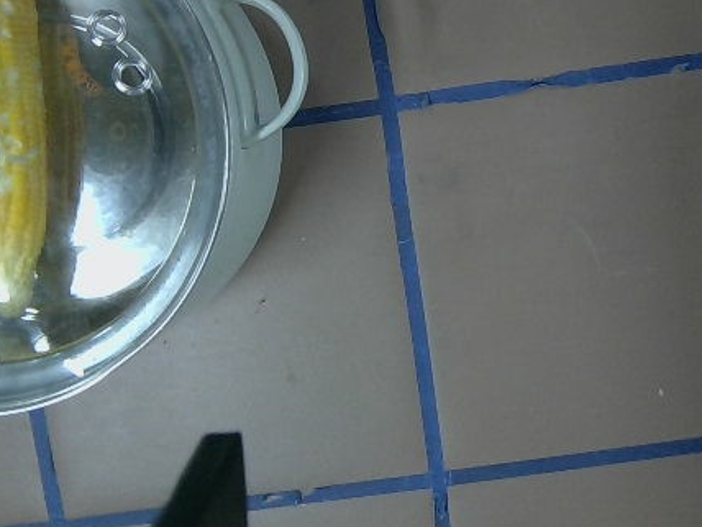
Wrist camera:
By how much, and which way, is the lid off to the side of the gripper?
left 19.8 cm
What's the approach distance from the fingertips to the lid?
24.5 cm
